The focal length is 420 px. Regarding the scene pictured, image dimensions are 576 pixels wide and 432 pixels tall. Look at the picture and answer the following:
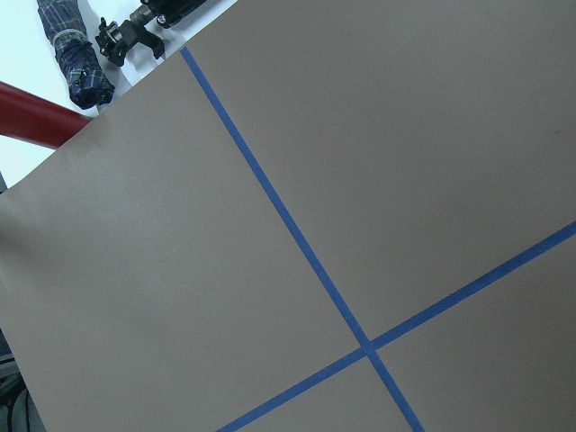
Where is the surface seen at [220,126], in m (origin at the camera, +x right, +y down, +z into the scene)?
(-0.077, -0.105, 0.477)

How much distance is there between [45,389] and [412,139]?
52.6cm

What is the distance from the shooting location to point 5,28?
0.68 m

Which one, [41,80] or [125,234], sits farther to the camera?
[41,80]

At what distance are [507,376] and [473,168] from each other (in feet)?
0.64

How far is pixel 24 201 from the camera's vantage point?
21.52 inches

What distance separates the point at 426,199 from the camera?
16.21 inches

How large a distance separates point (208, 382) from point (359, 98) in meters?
0.35

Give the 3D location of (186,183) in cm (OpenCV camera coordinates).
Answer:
(-11.8, -4.1, 48.4)

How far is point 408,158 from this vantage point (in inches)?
16.49

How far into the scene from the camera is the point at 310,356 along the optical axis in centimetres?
43.3

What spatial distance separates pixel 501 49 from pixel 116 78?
0.52 meters

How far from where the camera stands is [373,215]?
425 millimetres

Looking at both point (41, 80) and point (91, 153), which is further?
point (41, 80)

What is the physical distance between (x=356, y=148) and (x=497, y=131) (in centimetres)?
13.3

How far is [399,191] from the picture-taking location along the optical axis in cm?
41.9

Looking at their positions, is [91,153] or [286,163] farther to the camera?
[91,153]

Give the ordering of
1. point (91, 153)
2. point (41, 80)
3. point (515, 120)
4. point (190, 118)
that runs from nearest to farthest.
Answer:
point (515, 120) < point (190, 118) < point (91, 153) < point (41, 80)

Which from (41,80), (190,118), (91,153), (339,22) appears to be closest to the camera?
(339,22)

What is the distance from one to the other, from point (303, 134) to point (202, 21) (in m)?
0.27

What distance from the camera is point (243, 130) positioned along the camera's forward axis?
0.47 meters

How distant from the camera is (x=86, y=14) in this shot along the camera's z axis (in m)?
0.64

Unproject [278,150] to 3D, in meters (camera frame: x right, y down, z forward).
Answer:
(-0.011, -0.074, 0.456)
